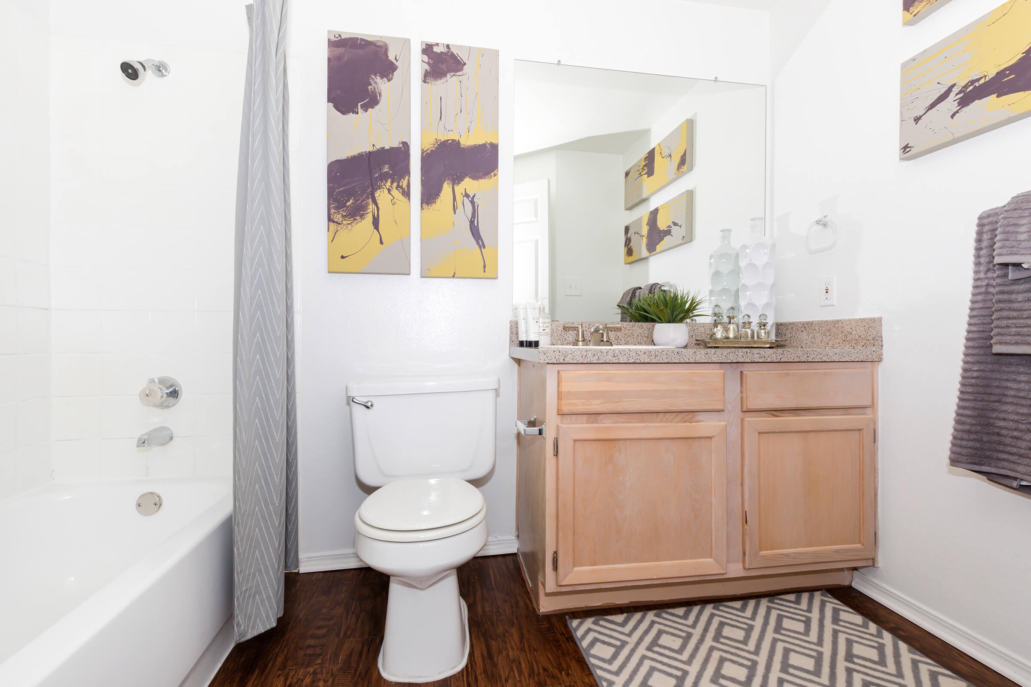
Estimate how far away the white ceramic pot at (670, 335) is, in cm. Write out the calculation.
Opposite edges: (652, 335), (689, 335)
Real span ≈ 13.8 cm
Apparent span = 689 − 652 = 37 px
Focal length ≈ 470 px
Distance = focal length × real span / apparent span = 470 × 13.8 / 37 = 175.3 cm
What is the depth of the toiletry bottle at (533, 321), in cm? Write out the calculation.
Opposite edges: (533, 300), (533, 347)
Real span ≈ 17.2 cm
Apparent span = 347 − 300 = 47 px
Distance = focal length × real span / apparent span = 470 × 17.2 / 47 = 172.0 cm
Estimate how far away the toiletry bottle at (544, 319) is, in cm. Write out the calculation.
Opposite edges: (544, 298), (544, 346)
Real span ≈ 17.6 cm
Apparent span = 346 − 298 = 48 px
Distance = focal length × real span / apparent span = 470 × 17.6 / 48 = 172.3 cm
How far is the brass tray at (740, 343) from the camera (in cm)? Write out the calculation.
Opposite edges: (700, 343), (784, 344)
Real span ≈ 31.4 cm
Apparent span = √((784 − 700)² + (344 − 343)²) = 84 px
Distance = focal length × real span / apparent span = 470 × 31.4 / 84 = 175.7 cm
